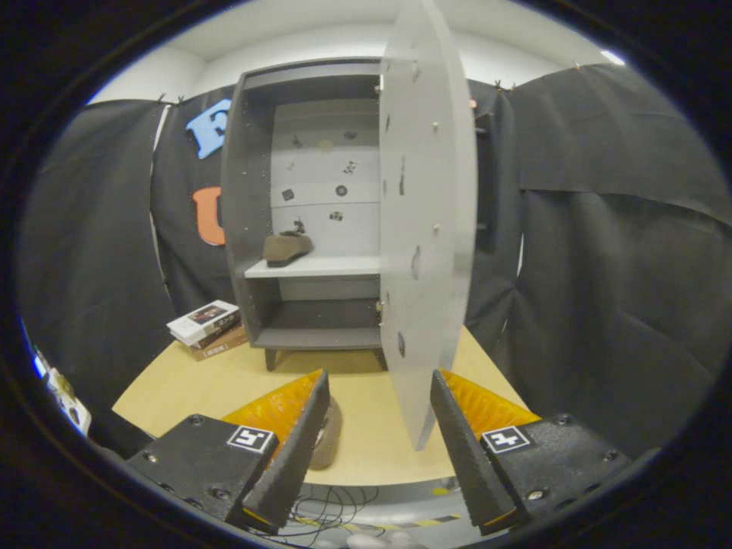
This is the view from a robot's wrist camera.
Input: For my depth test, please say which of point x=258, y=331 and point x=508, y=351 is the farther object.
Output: point x=508, y=351
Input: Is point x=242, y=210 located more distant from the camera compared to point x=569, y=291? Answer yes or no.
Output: no
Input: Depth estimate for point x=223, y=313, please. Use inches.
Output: approx. 30.4 inches
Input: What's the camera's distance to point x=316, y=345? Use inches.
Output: approx. 23.3 inches
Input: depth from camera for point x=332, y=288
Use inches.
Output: approx. 33.9 inches
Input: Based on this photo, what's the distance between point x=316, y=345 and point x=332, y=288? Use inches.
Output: approx. 12.1 inches
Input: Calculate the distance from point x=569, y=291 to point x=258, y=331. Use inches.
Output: approx. 46.3 inches
